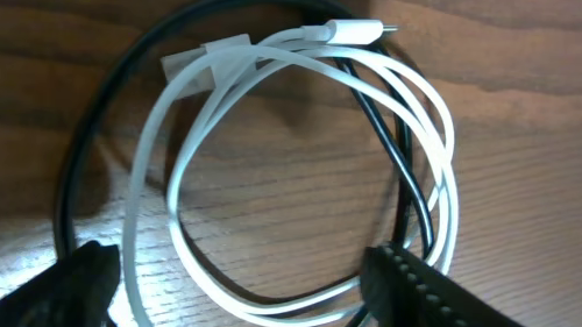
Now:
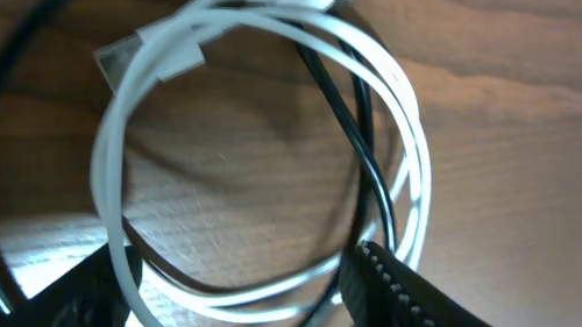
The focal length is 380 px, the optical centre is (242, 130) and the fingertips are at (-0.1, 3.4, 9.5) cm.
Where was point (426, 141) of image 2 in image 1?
[457, 155]
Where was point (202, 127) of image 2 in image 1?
[258, 152]
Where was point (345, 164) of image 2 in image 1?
[384, 179]
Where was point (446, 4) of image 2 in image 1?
[477, 25]
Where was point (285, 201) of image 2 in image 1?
[331, 216]
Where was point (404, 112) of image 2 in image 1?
[437, 132]
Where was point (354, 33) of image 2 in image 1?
[396, 66]
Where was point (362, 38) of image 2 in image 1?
[402, 71]
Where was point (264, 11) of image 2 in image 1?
[318, 50]
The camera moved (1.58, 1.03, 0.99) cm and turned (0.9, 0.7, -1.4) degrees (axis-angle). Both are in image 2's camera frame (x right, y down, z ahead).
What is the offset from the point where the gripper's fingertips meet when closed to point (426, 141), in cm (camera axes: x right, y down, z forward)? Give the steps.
Same point in image 1: (457, 155)
Lens distortion: small
Corrected for the turn = (457, 155) rotated by (-0.9, -0.7, 1.4) degrees = (450, 166)
Parallax in y = 166 - 141 = 25 px
Pixels from centre = 166 - 130 = 36 px
Depth = (focal length × move down - pixels from centre × move ahead) / parallax = (380 × 1.03 - 36 × 0.99) / 25 = (391.4 - 35.64) / 25 = 355.76 / 25 = 14.2 cm
Right of the camera = (x - centre x) × depth / focal length = (426 - 242) × 14.2 / 380 = 6.9 cm
Down from the camera = (y - centre y) × depth / focal length = (141 - 130) × 14.2 / 380 = 0.4 cm
From the fingertips = (right, down, depth) - fingertips = (6.9, 0.4, 14.2) - (-0.1, 3.4, 9.5) = (7.0, -3.0, 4.7) cm
Would the fingertips close on that exact spot? no
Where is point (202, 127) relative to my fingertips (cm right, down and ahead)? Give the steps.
Same point in image 1: (258, 152)
Lens distortion: small
Corrected for the turn = (258, 152) rotated by (-0.9, -0.7, 1.4) degrees = (253, 158)
Parallax in x = 253 - 202 = 51 px
Pixels from centre = 253 - 242 = 11 px
Depth = (focal length × move right - pixels from centre × move ahead) / parallax = (380 × 1.58 - 11 × 0.99) / 51 = (600.4 - 10.89) / 51 = 589.51 / 51 = 11.6 cm
Right of the camera = (x - centre x) × depth / focal length = (202 - 242) × 11.6 / 380 = -1.2 cm
Down from the camera = (y - centre y) × depth / focal length = (127 - 130) × 11.6 / 380 = -0.1 cm
From the fingertips = (right, down, depth) - fingertips = (-1.2, -0.1, 11.6) - (-0.1, 3.4, 9.5) = (-1.1, -3.5, 2.1) cm
Would the fingertips close on that exact spot? no
